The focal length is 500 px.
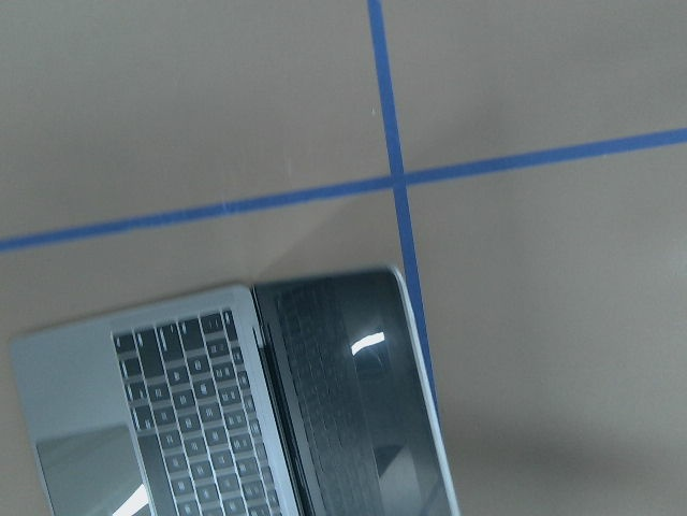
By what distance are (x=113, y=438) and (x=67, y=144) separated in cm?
24.0

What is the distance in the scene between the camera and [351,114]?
0.381 metres

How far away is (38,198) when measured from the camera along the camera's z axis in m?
0.410

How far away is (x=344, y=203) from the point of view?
0.385 m

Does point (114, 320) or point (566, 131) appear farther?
point (114, 320)

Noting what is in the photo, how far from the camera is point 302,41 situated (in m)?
0.382

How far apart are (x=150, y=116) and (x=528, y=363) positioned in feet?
1.154

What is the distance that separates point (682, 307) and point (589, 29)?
0.701 feet

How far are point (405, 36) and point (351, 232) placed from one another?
0.153 metres

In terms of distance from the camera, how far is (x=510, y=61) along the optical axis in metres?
0.367

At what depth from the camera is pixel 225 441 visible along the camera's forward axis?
0.389m

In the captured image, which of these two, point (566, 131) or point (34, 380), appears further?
point (34, 380)

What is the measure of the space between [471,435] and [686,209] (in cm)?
22.9

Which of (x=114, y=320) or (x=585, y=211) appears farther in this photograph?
(x=114, y=320)

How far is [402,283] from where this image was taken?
0.380 metres

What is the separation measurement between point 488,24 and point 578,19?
0.063 metres

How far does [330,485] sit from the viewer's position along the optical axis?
38.7 cm

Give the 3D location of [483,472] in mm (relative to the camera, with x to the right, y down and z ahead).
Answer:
(108, 163, 383)

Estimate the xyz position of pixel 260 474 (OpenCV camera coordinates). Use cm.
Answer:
(-6.5, 16.6, 38.7)

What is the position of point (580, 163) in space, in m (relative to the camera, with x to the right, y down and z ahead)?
(0.174, -0.071, 0.366)

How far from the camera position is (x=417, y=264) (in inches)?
15.02
